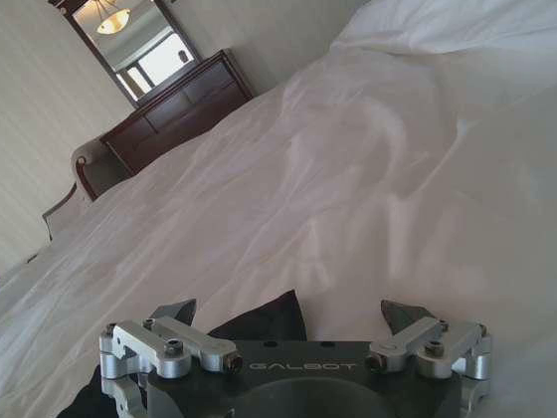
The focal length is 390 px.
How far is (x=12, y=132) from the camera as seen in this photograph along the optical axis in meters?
3.24

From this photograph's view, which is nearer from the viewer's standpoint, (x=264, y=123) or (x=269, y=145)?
(x=269, y=145)

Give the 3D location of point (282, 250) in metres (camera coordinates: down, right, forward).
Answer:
(0.036, 0.004, 0.335)

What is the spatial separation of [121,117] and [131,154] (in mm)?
508

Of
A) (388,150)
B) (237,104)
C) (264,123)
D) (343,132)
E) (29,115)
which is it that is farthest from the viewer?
(29,115)

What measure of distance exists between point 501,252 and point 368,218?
0.307 feet

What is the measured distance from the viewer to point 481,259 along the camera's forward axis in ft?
0.62

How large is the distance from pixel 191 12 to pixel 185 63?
14.53 inches

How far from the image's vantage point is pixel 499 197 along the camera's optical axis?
0.21m

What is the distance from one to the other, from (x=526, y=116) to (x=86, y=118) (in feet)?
11.57

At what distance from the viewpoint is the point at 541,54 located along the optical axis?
36.3 cm

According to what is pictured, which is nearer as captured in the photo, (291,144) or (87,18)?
(291,144)

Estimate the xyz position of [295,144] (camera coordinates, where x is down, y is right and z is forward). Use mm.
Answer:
(-90, 24, 553)

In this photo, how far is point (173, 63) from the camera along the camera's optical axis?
10.149 feet

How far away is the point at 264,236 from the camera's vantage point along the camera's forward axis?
0.38 metres

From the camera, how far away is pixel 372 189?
313mm

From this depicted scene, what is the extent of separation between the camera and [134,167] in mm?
2972

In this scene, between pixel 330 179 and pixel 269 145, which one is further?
pixel 269 145

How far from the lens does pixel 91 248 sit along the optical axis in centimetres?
77.2

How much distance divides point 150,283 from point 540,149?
1.241 ft

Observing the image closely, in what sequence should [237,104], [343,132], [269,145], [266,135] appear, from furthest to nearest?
[237,104] → [266,135] → [269,145] → [343,132]

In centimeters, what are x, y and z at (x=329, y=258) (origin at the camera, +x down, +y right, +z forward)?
(3.4, 3.5, 26.8)

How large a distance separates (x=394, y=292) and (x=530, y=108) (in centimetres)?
17.3
